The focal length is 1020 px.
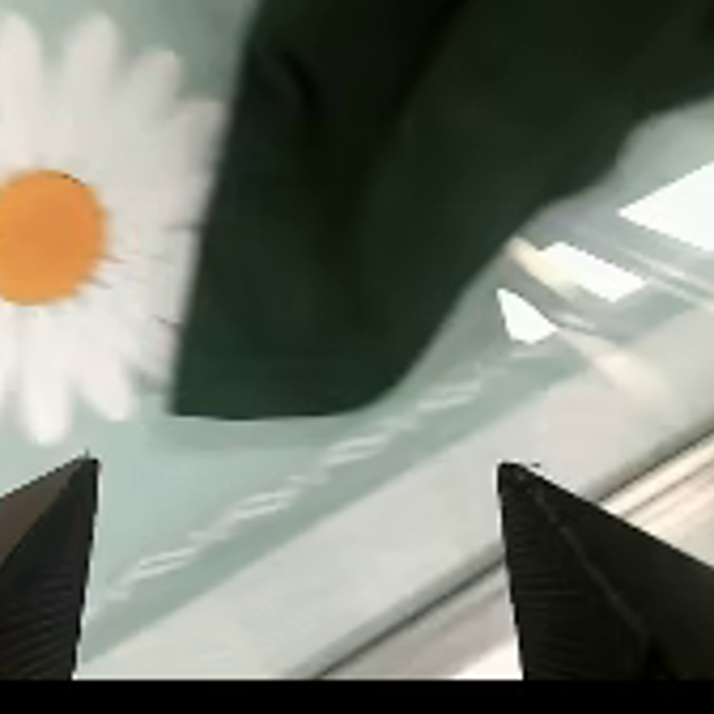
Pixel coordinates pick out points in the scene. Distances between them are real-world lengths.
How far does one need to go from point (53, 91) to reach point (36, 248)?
42 mm

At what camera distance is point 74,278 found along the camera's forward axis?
0.278 m

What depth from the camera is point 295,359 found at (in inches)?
12.32

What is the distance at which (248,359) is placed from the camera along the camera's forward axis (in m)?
0.307

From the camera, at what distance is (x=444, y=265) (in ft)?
1.058

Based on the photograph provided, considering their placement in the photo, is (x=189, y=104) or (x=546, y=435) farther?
(x=546, y=435)

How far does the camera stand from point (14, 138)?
0.856ft

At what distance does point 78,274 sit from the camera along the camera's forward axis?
27.8 centimetres

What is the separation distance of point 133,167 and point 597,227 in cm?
15.4

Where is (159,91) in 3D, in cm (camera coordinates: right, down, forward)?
(-5.3, -7.2, 27.1)

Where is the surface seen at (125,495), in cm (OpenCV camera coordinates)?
(-7.0, 4.2, 30.6)

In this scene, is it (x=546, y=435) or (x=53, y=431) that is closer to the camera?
(x=53, y=431)

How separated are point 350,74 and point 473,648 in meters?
0.210

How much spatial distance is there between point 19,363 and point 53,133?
0.064 m

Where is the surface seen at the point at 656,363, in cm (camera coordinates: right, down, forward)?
(10.7, 0.2, 36.9)

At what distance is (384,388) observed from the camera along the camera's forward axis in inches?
12.95

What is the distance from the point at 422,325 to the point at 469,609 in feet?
0.366

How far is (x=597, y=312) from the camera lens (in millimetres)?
351

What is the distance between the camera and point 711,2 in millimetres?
326

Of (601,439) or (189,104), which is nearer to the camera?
(189,104)

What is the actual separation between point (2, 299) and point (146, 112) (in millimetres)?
64
